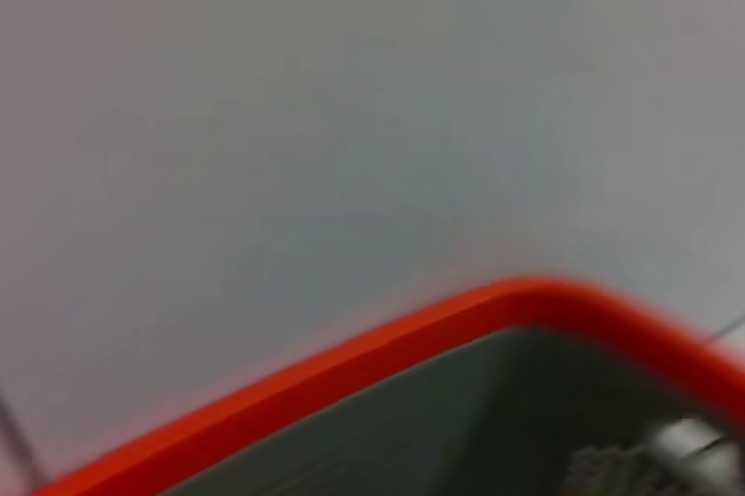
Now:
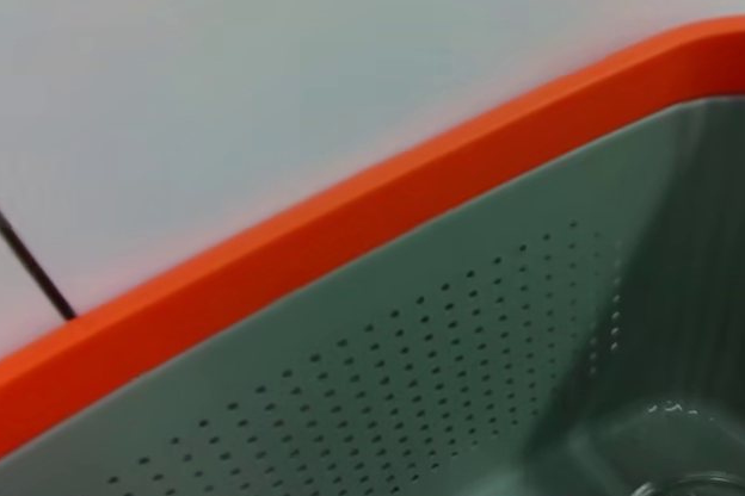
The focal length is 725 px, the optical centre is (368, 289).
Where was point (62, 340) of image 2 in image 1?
out of view
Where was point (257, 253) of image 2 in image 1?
[193, 436]
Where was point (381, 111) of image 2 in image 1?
[298, 326]
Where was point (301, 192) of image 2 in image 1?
[231, 385]
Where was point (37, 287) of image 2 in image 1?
[11, 467]
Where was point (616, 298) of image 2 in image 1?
[463, 454]
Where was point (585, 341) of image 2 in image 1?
[438, 487]
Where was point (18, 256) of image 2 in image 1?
[1, 444]
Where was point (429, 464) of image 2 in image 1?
out of view
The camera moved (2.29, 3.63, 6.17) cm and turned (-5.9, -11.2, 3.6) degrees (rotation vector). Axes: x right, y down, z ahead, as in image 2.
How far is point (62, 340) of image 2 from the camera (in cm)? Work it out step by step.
Same point in image 1: out of view, so can't triangulate
Depth ~ 18.8 cm
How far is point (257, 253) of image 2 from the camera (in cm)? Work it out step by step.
Same point in image 1: (193, 436)
Lens distortion: small
Corrected for the turn = (193, 436) rotated by (5.9, 11.2, -3.6) degrees = (346, 363)
Disparity in y = 363 - 253 = 110 px
Pixels from centre = 363 - 289 = 74 px
Depth = (focal length * move down - pixels from centre * move ahead) / disparity = (725 * 3.63 - 74 * 6.17) / 110 = (2631.75 - 456.58) / 110 = 2175.17 / 110 = 19.8 cm
